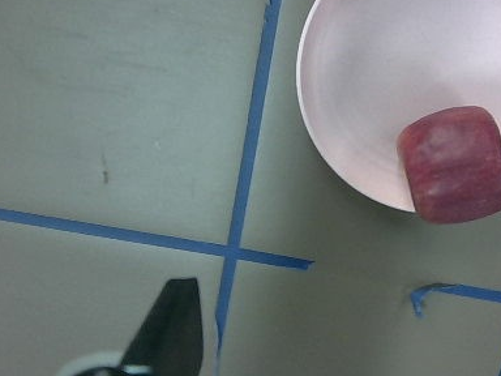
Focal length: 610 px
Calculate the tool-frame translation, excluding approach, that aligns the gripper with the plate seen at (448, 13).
Right by 5.7 centimeters, then up by 7.3 centimeters.
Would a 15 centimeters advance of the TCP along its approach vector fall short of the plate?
Yes.
